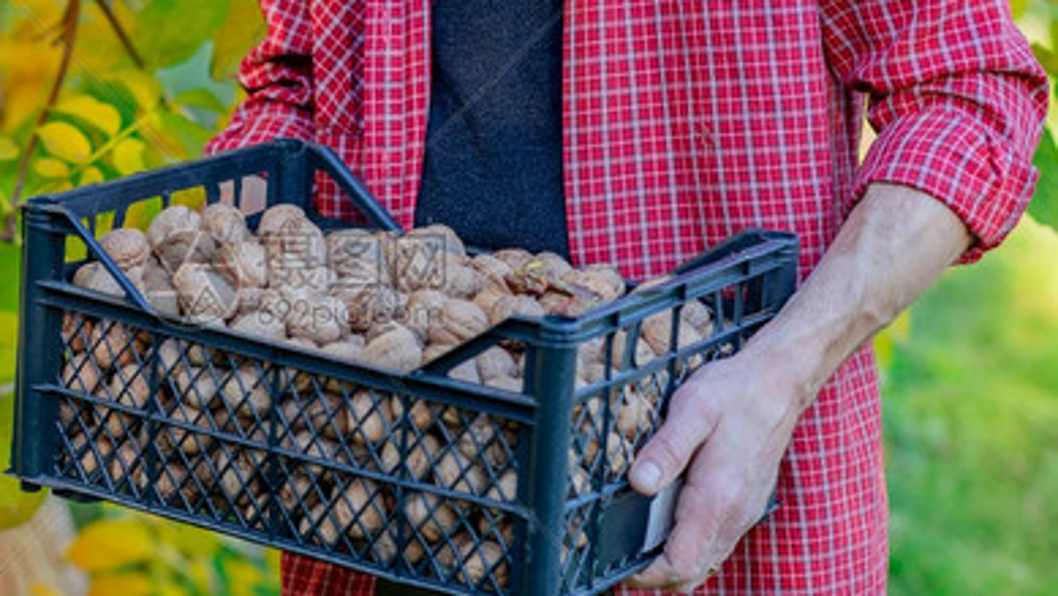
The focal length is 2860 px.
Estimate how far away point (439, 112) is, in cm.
186.1
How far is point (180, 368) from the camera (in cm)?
159.7
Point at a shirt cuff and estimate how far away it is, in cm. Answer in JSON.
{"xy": [953, 170], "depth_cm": 164.2}
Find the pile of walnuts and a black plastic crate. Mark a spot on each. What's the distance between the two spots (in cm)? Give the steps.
Pile of walnuts: at (338, 417), depth ≈ 155.8 cm
Black plastic crate: at (365, 423), depth ≈ 154.0 cm
Gap in the image plane ≈ 1.5 cm
Depth gap = 155.8 - 154.0 = 1.8 cm
Distance = √(gap in the image plane² + depth gap²) = √(1.5² + 1.8²) = 2.3 cm
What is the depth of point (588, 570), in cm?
154.4
